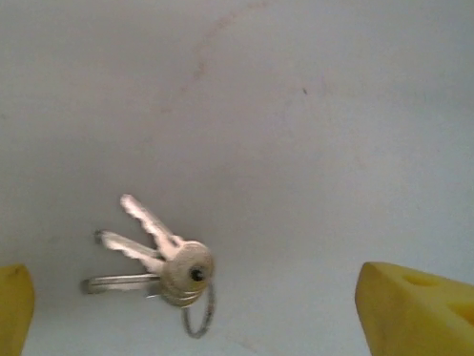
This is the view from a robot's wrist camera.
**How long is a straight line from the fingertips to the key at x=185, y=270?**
Approximately 3.2 cm.

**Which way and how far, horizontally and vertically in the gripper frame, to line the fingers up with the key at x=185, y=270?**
0.2 cm to the left, then 2.0 cm down.

